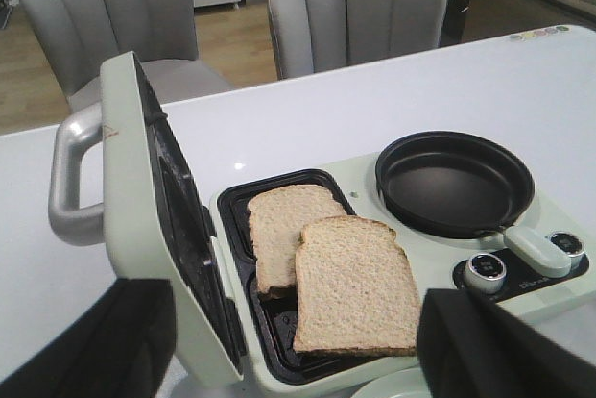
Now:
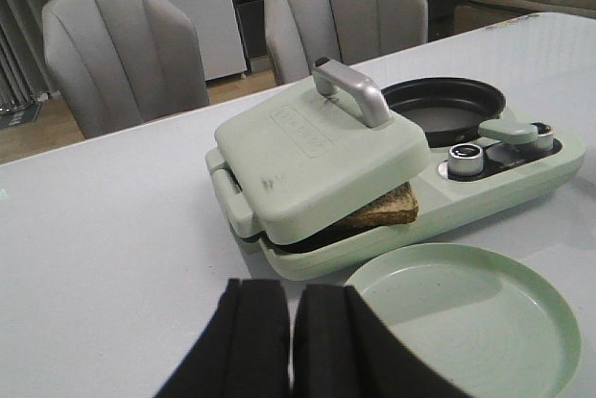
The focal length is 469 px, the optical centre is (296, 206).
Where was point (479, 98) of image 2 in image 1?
[505, 170]
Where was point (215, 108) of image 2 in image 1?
[206, 101]
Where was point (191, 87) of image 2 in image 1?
[180, 36]
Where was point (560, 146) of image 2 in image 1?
[587, 265]
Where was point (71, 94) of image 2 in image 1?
[44, 32]
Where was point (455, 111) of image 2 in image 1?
[474, 180]
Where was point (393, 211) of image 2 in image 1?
[402, 347]
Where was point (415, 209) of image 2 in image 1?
hidden
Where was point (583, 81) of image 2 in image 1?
out of view
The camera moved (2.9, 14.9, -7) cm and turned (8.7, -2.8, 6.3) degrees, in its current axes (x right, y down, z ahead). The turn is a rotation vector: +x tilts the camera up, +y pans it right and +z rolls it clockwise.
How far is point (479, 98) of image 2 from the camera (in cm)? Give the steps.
Match in image 1: (505, 170)
Lens distortion: small
With the camera's turn undone = (505, 170) rotated by (-8.7, 2.8, -6.3) degrees = (531, 217)
Disparity in y = 217 - 98 = 119 px
Pixels from centre = 217 - 206 = 11 px
Depth = (focal length × move down - pixels from centre × move ahead) / disparity = (469 × 14.9 - 11 × (-7)) / 119 = (6988.1 - (-77)) / 119 = 7065.1 / 119 = 59.4 cm
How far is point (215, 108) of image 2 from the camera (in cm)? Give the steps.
Match in image 1: (206, 101)
Lens distortion: small
With the camera's turn undone = (206, 101) rotated by (-8.7, 2.8, -6.3) degrees = (224, 183)
Disparity in y = 183 - 108 = 75 px
Pixels from centre = 183 - 206 = -23 px
Depth = (focal length × move down - pixels from centre × move ahead) / disparity = (469 × 14.9 - (-23) × (-7)) / 75 = (6988.1 - 161) / 75 = 6827.1 / 75 = 91.0 cm
